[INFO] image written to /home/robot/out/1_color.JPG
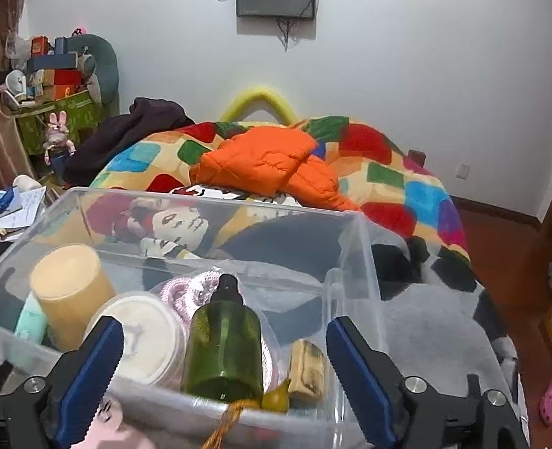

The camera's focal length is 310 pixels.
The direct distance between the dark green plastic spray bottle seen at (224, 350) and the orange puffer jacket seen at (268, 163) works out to 35.9 cm.
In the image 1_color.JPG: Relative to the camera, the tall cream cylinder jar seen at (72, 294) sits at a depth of 15.5 cm.
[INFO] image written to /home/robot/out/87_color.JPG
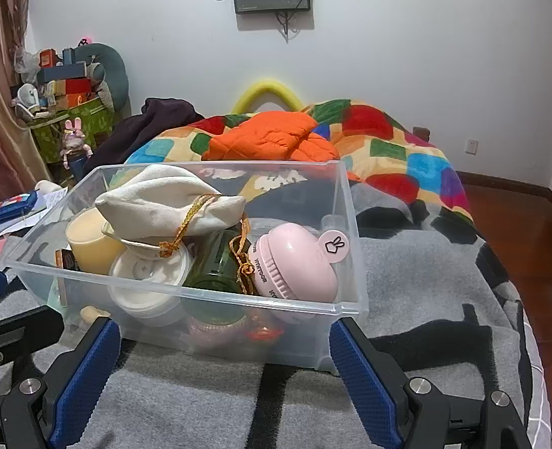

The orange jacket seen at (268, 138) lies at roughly 50.8 cm from the camera.
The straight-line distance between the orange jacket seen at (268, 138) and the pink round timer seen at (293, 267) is 37.2 cm.
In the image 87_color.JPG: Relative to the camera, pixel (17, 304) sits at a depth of 22.3 cm.
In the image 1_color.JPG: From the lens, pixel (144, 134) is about 85.1 cm away.
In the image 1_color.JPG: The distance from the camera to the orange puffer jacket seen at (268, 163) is 46.6 cm.
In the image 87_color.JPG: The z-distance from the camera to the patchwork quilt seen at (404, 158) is 73.4 cm.
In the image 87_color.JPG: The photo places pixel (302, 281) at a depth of 17.5 cm.
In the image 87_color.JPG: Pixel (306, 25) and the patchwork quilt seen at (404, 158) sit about 116.6 cm from each other.
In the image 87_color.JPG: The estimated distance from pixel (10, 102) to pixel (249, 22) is 154.6 cm.
